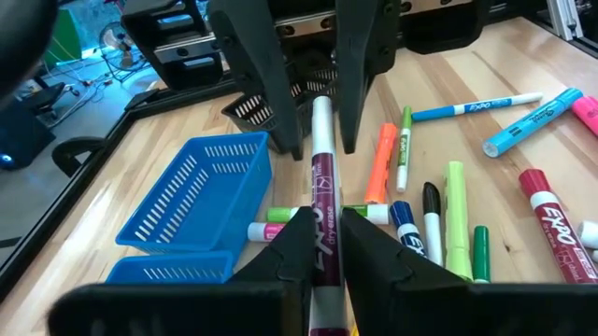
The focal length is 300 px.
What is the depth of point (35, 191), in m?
2.399
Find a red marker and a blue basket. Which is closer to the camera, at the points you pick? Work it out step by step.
Red marker: pixel (577, 271), depth ≈ 19.2 cm
Blue basket: pixel (196, 213), depth ≈ 35.8 cm
Compare the depths: 19.2 < 35.8
Closer to the camera: red marker
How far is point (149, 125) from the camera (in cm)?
58.0
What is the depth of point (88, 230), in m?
0.397
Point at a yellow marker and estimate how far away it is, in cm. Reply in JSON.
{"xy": [455, 195], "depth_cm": 26.1}
